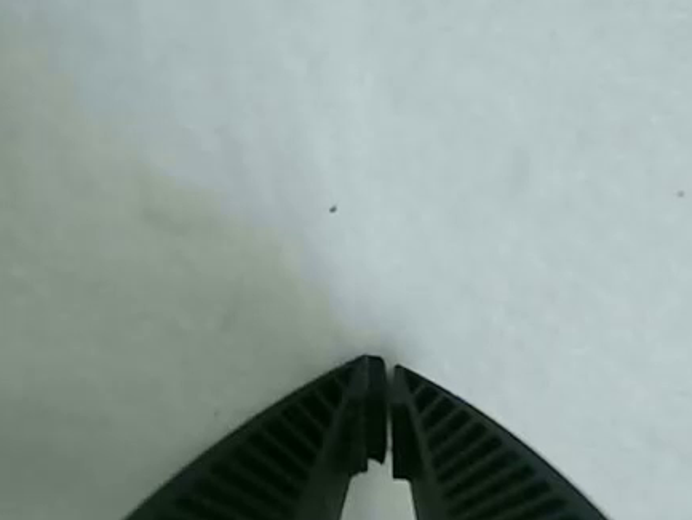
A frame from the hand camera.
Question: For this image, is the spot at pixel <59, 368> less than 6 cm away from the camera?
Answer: nope

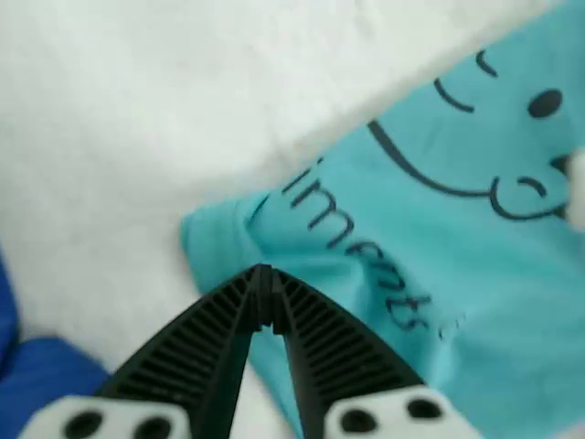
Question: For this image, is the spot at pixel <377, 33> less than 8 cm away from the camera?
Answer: nope

